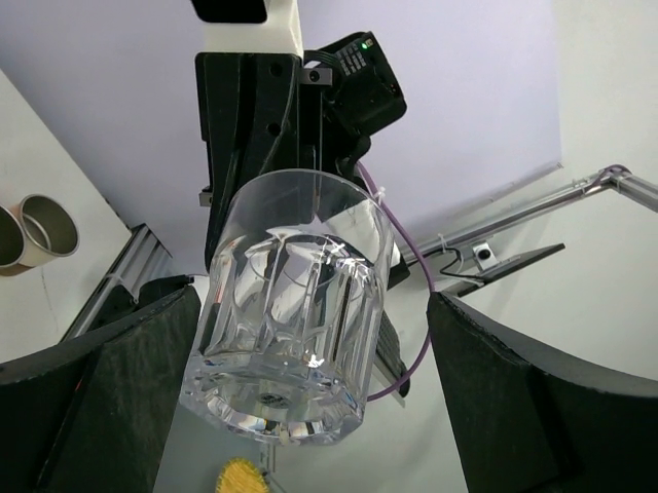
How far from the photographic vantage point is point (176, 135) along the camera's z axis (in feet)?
2.37

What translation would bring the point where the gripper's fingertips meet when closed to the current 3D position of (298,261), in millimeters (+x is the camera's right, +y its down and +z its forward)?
(-4, -13, -6)

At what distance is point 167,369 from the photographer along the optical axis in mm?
122

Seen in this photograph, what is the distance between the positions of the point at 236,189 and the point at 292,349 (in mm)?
111

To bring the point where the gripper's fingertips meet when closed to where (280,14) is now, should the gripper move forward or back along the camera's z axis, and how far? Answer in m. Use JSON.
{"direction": "forward", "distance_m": 0.074}

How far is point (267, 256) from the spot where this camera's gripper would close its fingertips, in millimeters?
22

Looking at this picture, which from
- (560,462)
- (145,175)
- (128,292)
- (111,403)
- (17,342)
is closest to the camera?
(560,462)

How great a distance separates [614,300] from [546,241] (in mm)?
358

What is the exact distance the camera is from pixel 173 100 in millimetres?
694

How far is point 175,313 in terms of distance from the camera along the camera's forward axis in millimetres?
128

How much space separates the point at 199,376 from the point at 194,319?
0.02 m

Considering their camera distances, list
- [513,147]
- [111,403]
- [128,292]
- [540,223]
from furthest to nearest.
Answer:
[540,223]
[513,147]
[128,292]
[111,403]

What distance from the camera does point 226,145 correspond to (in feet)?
0.71

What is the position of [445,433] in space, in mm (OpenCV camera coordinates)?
(414, 649, 1402)

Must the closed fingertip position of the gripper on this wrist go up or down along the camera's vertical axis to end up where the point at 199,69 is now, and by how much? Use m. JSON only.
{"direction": "up", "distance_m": 0.118}

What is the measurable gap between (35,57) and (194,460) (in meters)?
0.70

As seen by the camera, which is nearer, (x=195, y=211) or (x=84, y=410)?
(x=84, y=410)

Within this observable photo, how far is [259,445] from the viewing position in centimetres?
89.2

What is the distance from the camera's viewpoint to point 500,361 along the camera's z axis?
0.09 meters

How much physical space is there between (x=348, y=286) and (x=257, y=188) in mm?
62

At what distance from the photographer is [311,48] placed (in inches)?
26.52

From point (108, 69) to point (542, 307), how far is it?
3.944ft

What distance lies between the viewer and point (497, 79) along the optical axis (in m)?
0.76

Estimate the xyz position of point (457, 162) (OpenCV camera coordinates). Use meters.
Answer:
(0.269, -0.179, 0.833)

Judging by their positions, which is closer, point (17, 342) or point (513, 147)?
point (17, 342)

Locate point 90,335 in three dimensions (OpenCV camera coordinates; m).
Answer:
(-0.059, 0.021, 0.099)

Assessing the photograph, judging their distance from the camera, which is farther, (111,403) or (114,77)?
(114,77)
